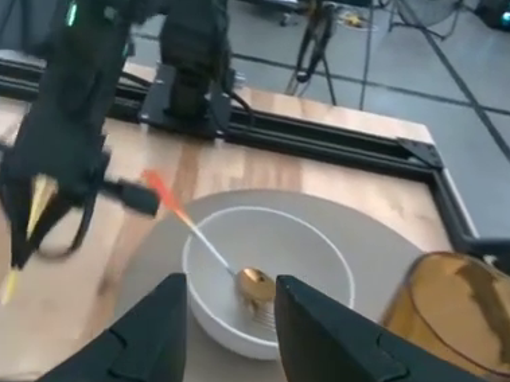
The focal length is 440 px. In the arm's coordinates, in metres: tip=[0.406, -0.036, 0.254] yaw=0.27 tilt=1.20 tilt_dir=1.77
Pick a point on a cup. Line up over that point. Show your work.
Cup: at (471, 326)
Going straight down, the gripper lands: below the image
Offset right in the image ≈ 0.177 m
Offset up in the image ≈ 0.081 m
Image right, in the arm's axes = (cos(yaw), sin(yaw)) = (cos(0.27), sin(0.27)) = (0.964, 0.267)
Image up, in the arm's axes = (-sin(yaw), cos(yaw)) = (-0.267, 0.964)
Move = offset right × image right + offset up × image up = 0.177 × (0.964, 0.267) + 0.081 × (-0.267, 0.964) = (0.149, 0.125) m
Target = tip + move = (0.406, -0.036) + (0.149, 0.125) = (0.555, 0.089) m
Distance to move = √(0.149² + 0.125²) = 0.194 m
Lined up before moving (within 0.02 m)? 0.194 ≥ 0.02, so no
